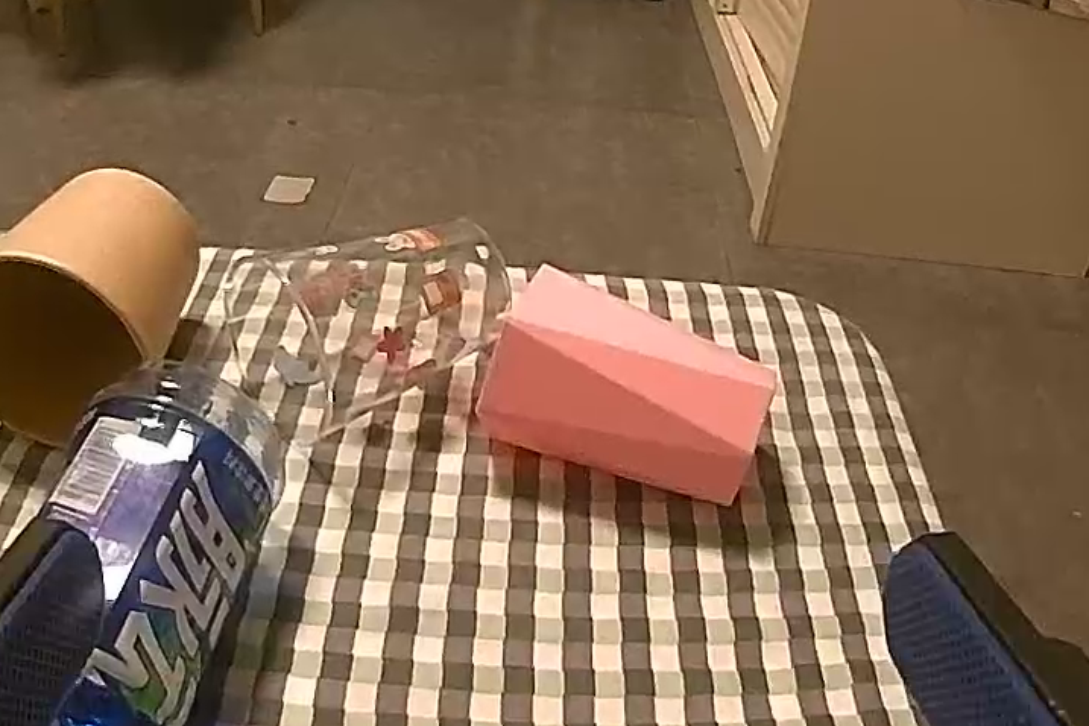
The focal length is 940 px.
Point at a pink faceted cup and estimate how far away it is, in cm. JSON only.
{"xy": [626, 406], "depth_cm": 31.3}
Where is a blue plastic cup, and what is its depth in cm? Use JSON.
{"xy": [166, 564], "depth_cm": 23.1}
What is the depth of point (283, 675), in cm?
26.5
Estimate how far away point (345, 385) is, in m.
0.344
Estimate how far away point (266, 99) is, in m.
1.757
